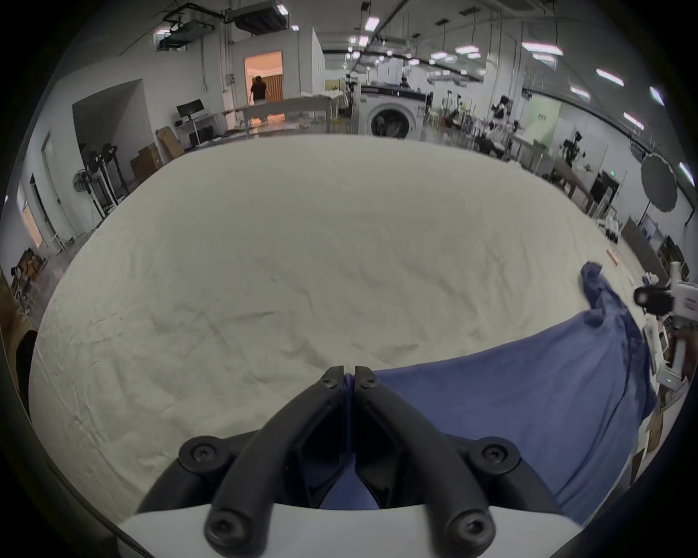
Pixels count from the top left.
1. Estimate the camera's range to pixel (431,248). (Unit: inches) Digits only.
9.6
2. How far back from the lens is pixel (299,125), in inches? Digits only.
150.7
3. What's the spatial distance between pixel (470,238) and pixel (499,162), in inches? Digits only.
32.6
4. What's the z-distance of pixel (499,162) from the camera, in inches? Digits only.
27.0
